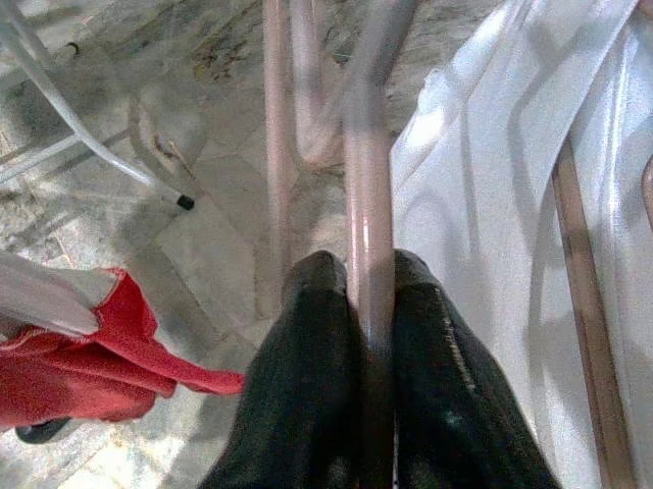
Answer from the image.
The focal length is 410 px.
Camera-to-spot at pixel column 69, row 423 range? Roughly is fine.
Answer: 0.72 m
Give the depth of the spot at pixel column 388, row 398 relative to the camera. Roughly is fine.
Answer: 0.06 m
What is the depth value of the spot at pixel column 239, row 342? Roughly is fine.
Answer: 0.78 m
Estimate the camera's range to the spot at pixel column 417, row 268. Roughly is fine.
Answer: 0.08 m
